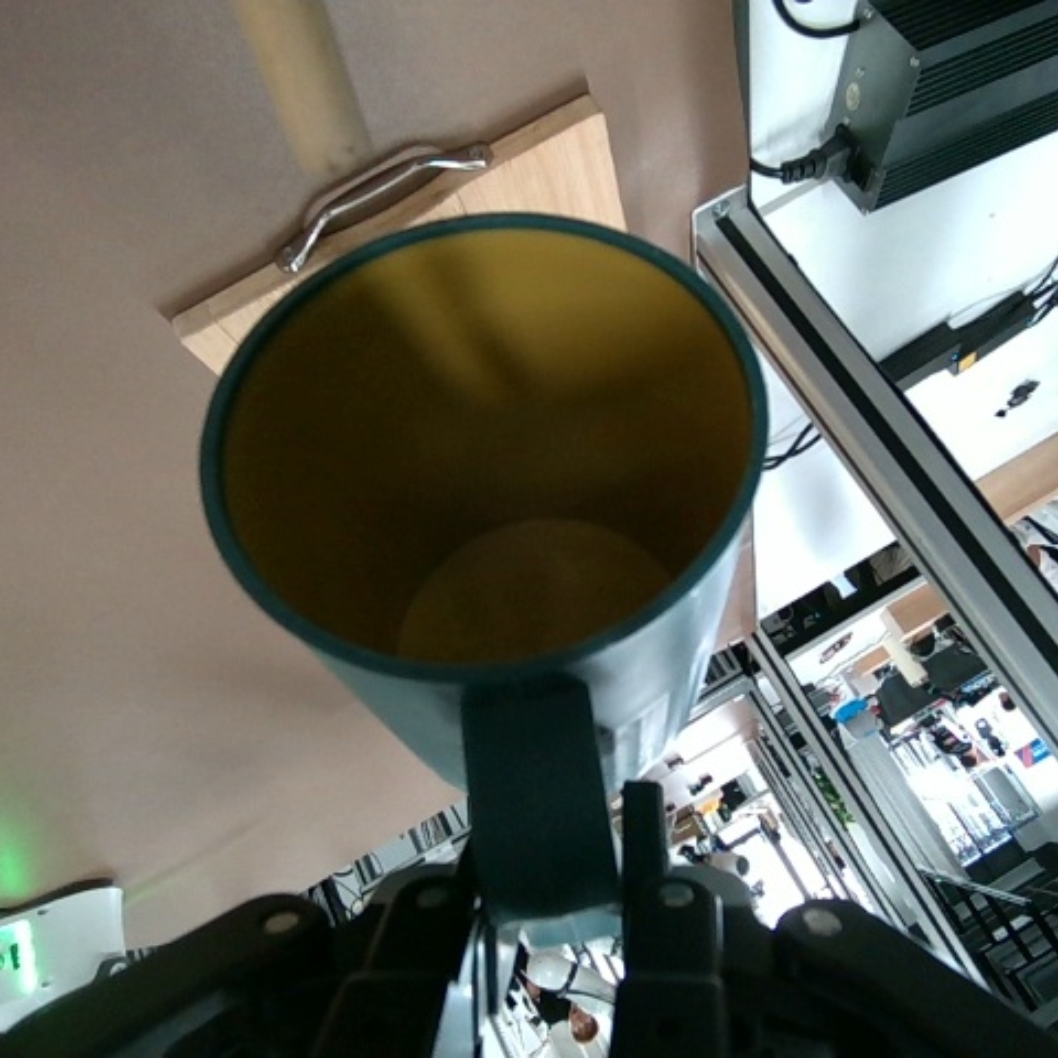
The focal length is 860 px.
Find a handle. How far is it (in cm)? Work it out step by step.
Pixel: (378, 181)
Edges: (285, 247), (462, 148)
Apparent span = √((462 - 285)² + (247 - 148)²) = 203 px
Actual span ≈ 10.0 cm
Distance = focal length · actual span / apparent span = 860 · 10.0 / 203 = 42.4 cm
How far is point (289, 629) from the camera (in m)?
0.107
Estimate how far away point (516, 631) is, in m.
0.191
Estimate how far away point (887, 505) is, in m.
0.489
